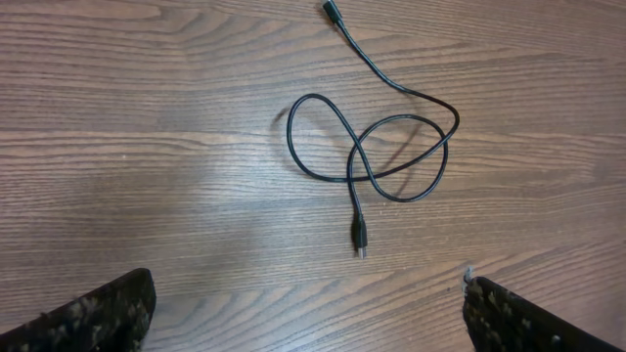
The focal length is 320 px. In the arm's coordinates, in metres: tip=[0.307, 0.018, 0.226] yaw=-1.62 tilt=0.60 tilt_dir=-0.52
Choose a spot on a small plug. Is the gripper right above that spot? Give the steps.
Small plug: at (359, 229)
Where the gripper would land: (243, 224)
Gap right in the picture ~ 0.126 m
Gap up in the picture ~ -0.008 m
Picture right, in the arm's axes = (cos(yaw), sin(yaw)) = (cos(-1.62), sin(-1.62)) = (-0.049, -0.999)
Picture up, in the arm's axes = (-sin(yaw), cos(yaw)) = (0.999, -0.049)
Move = gap right * picture right + gap up * picture up = 0.126 * (-0.049, -0.999) + (-0.008) * (0.999, -0.049) = (-0.014, -0.125) m
New position = tip + move = (0.307, 0.018) + (-0.014, -0.125) = (0.293, -0.107) m
Length of the move = sqrt((-0.014)**2 + (-0.125)**2) = 0.126 m
Lined up (within 0.02 m)? 0.126 >= 0.02, so no
